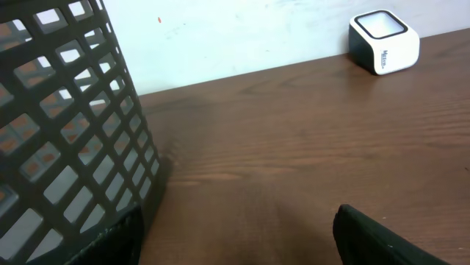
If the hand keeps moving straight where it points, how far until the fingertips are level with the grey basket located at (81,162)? 8.0 cm.
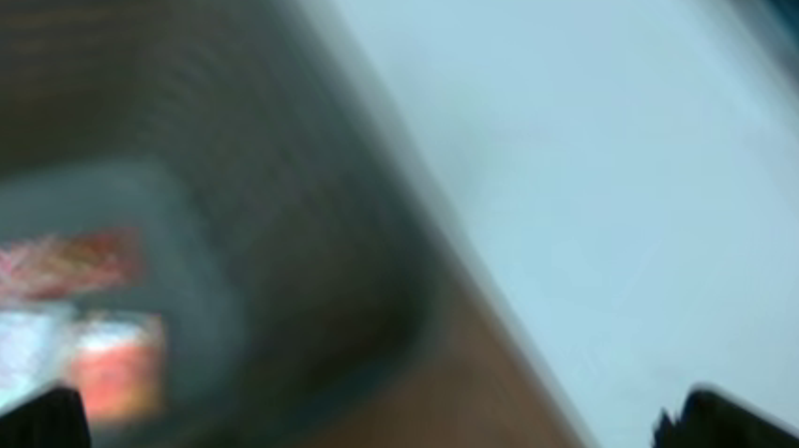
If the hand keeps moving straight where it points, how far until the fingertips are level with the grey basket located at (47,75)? 32.9 cm.
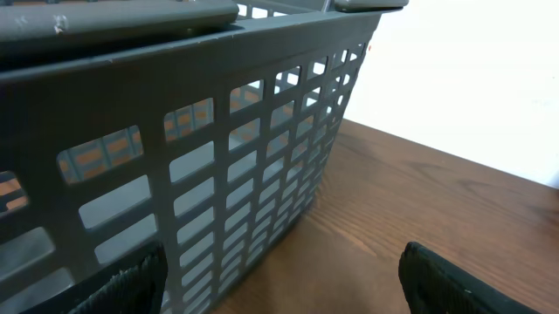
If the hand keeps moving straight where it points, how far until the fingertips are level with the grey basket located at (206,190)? 6.6 cm.
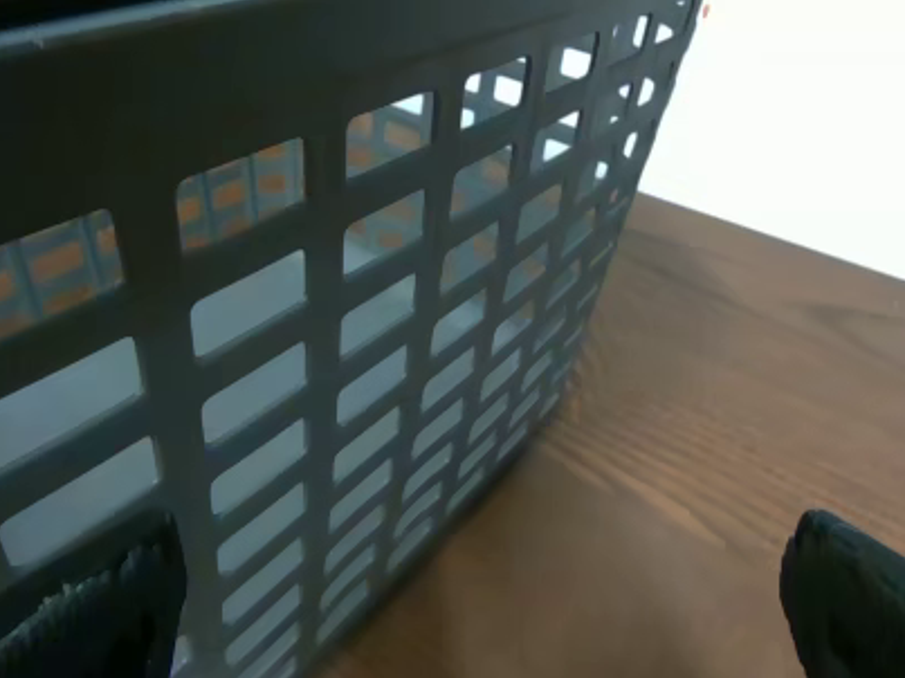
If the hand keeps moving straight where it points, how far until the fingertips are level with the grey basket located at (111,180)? 2.0 cm.
